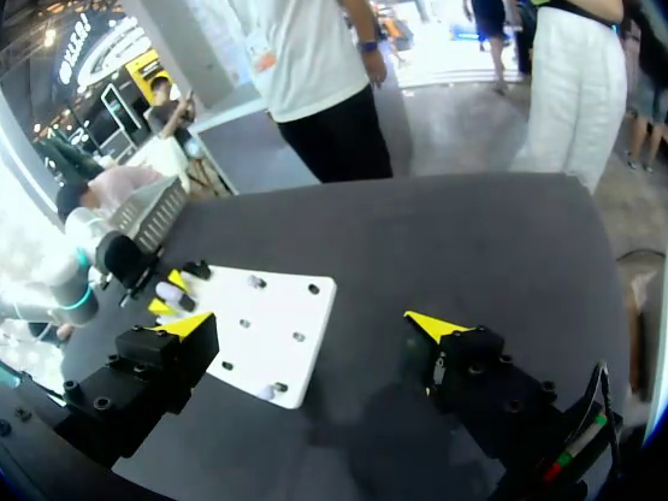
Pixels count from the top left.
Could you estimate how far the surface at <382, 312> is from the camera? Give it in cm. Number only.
26.6
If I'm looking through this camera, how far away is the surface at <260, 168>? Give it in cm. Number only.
194.3
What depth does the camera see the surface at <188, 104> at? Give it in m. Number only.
1.634
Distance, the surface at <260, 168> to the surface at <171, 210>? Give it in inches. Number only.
59.9
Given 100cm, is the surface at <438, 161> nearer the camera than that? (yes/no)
no
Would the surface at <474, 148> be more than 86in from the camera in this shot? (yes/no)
no
